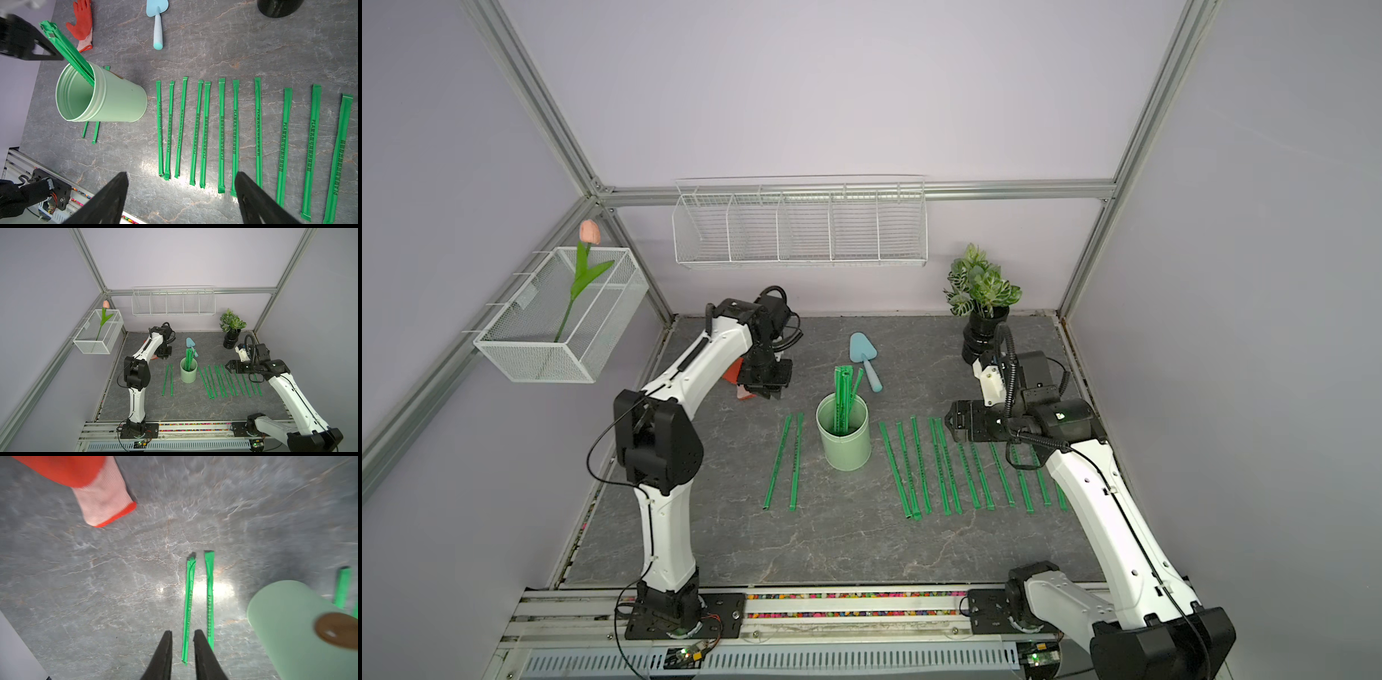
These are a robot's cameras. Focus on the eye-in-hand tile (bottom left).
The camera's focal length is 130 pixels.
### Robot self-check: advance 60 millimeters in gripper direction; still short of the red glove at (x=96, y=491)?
yes

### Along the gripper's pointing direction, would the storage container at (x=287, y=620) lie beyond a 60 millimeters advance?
no

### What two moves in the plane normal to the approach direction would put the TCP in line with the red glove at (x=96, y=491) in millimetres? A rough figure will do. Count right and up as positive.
(-102, +95)

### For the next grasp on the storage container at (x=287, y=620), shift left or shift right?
right

